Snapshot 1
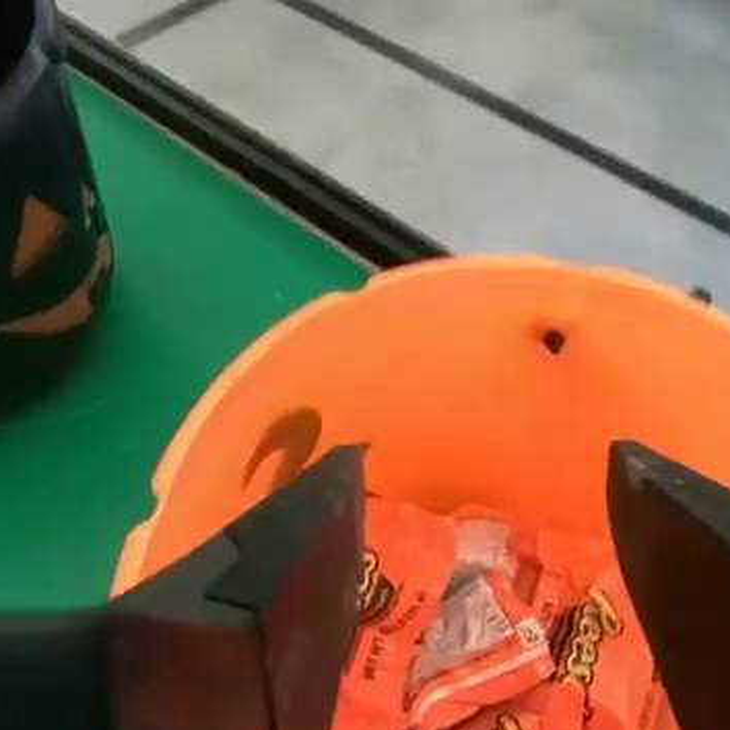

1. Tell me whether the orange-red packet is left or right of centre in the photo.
right
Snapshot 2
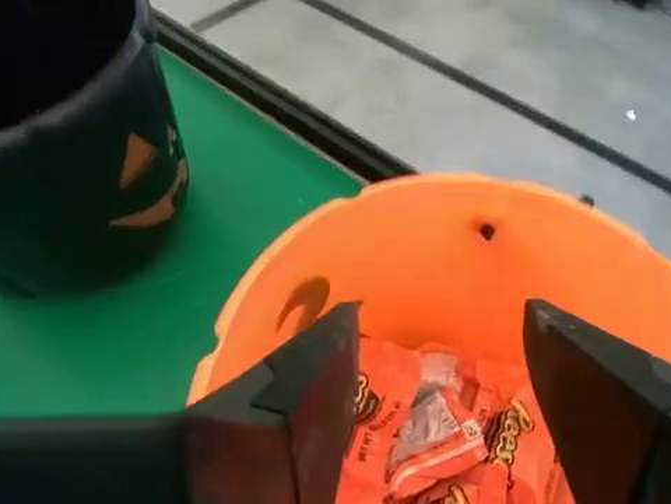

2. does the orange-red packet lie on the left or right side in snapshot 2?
right
